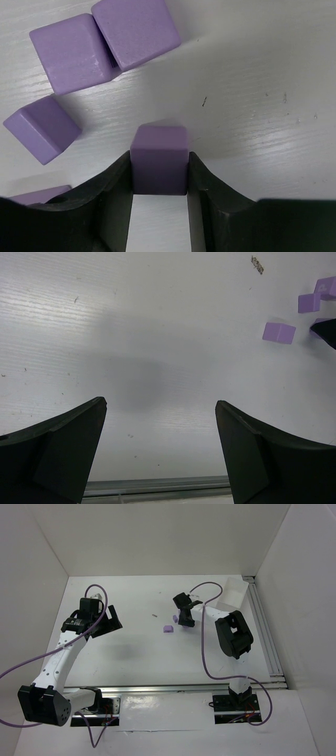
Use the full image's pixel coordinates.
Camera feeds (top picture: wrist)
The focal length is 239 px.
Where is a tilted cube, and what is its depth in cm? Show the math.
Pixel: (42, 128)
Opposite edges: (24, 106), (63, 151)
Size in the image = √((63 − 24)² + (151 − 106)²) = 60 px
Real size ≈ 2.9 cm
Distance from the camera = focal length × real size / size in the image = 239 × 2.9 / 60 = 11.6 cm
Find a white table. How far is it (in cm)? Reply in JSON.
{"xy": [262, 104], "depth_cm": 14.0}
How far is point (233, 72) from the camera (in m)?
0.13
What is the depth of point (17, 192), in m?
0.17
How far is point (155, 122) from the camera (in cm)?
14.6
